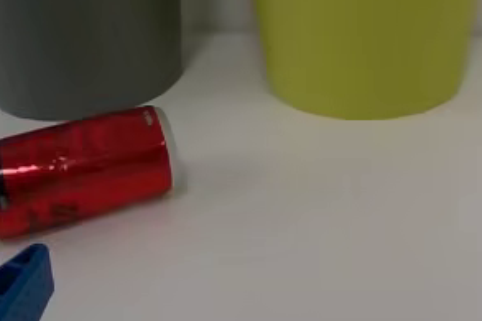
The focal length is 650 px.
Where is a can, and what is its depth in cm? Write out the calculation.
Pixel: (45, 178)
Edges: (64, 124), (88, 216)
Size in pixels = √((88 - 64)² + (216 - 124)²) = 95 px
Actual size ≈ 5.3 cm
Depth = focal length × actual size / size in pixels = 650 × 5.3 / 95 = 36.3 cm
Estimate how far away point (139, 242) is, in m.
0.347
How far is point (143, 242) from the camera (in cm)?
34.7
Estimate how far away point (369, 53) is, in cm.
43.9
